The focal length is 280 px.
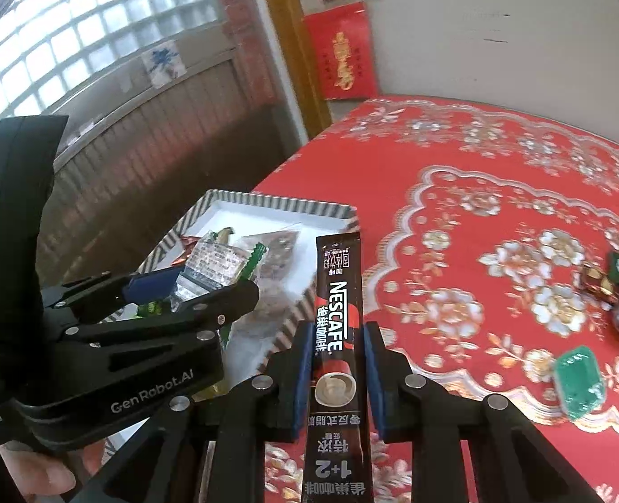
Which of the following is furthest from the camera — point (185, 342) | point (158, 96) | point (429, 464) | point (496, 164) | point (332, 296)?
point (158, 96)

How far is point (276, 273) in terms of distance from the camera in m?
0.253

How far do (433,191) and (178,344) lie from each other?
1.010 ft

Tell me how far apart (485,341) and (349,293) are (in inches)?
5.26

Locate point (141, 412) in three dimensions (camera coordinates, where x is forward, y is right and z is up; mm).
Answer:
(67, -57, -52)

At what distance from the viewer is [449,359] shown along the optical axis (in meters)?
0.174

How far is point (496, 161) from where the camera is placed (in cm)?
31.2

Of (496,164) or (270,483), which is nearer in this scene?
(270,483)

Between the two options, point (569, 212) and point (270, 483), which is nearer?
point (270, 483)

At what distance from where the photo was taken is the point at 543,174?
0.270 meters

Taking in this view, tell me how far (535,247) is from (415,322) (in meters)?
0.154

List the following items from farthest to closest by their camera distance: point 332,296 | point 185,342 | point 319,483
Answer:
point 332,296
point 185,342
point 319,483

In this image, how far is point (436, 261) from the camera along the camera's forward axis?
235 mm

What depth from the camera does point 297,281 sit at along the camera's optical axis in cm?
26.2

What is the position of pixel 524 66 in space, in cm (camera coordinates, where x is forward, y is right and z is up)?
(33.9, 42.7, 39.2)

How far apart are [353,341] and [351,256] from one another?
5.2 centimetres

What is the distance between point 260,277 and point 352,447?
7.10 inches

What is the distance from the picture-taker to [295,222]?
0.314 m

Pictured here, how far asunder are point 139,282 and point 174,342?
90mm

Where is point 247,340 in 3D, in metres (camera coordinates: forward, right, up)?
(0.231, -0.056, -0.078)

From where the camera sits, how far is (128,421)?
6.3 centimetres

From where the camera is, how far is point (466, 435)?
0.182 ft

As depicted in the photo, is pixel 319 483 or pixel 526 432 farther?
pixel 319 483
